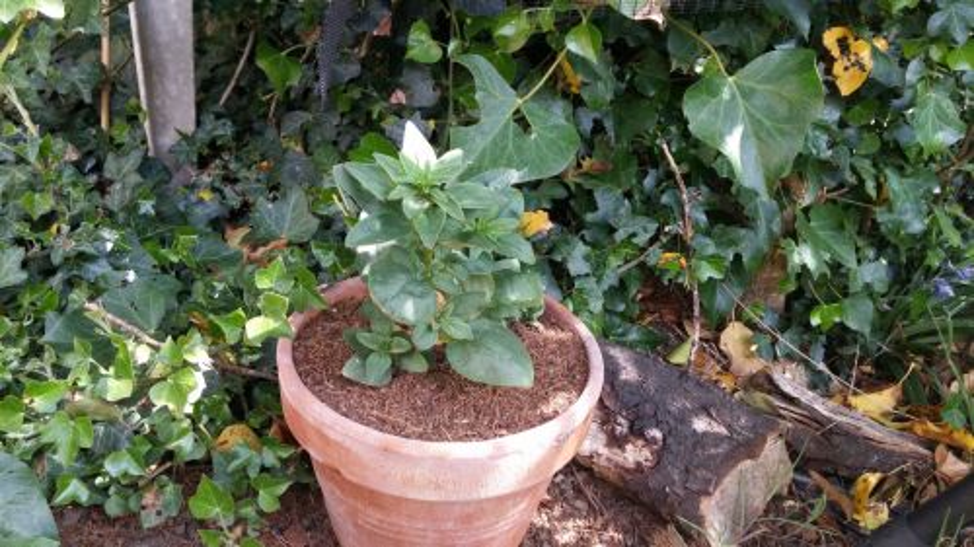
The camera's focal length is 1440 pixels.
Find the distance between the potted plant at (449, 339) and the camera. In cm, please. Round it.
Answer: 112 cm
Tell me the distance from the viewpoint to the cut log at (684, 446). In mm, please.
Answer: 1318 mm
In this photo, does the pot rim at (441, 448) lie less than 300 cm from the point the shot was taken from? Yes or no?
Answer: yes
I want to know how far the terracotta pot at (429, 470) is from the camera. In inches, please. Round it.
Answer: 42 in
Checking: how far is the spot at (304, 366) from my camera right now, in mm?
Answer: 1148 mm
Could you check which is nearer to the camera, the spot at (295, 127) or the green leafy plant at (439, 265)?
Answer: the green leafy plant at (439, 265)
